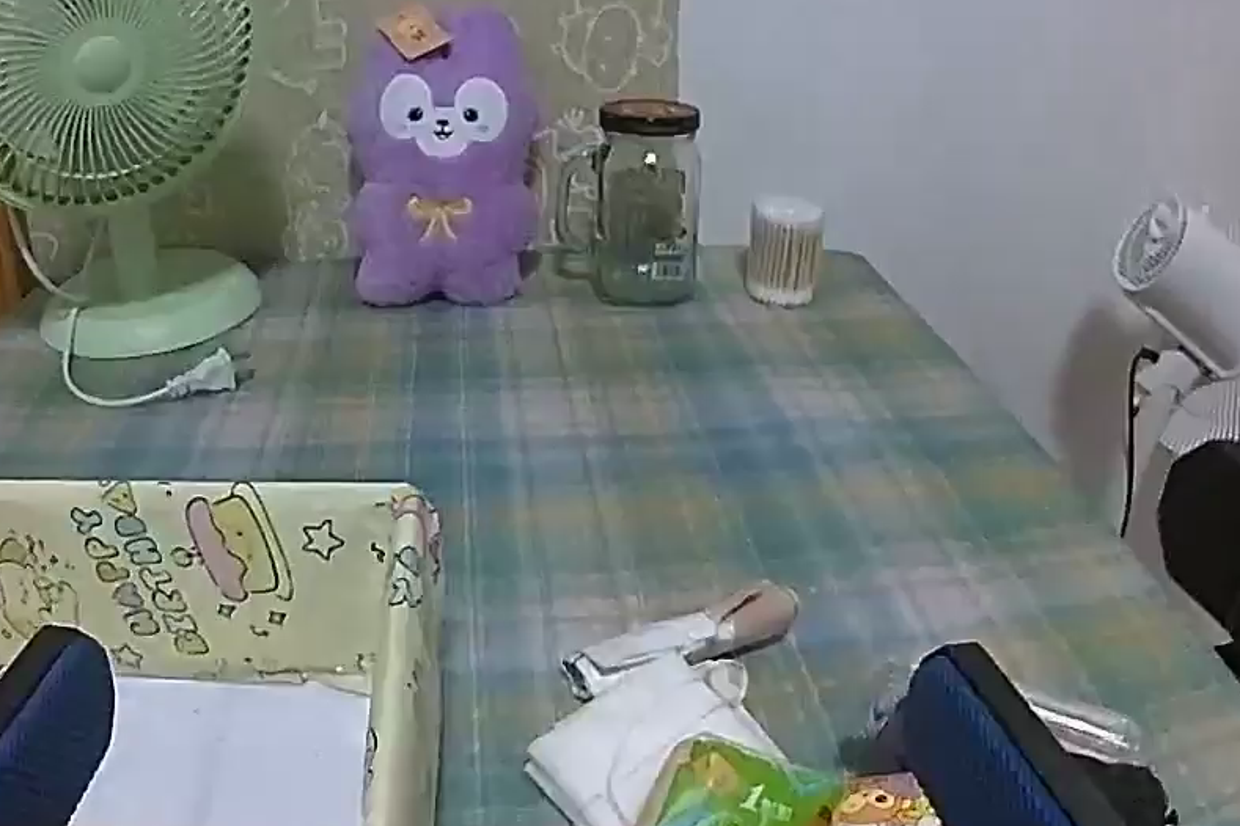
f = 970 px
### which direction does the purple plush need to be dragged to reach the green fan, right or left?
left

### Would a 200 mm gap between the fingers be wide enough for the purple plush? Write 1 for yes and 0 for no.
1

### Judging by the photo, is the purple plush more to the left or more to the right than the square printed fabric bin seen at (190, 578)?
right

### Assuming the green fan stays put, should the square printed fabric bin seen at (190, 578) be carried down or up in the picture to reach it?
up

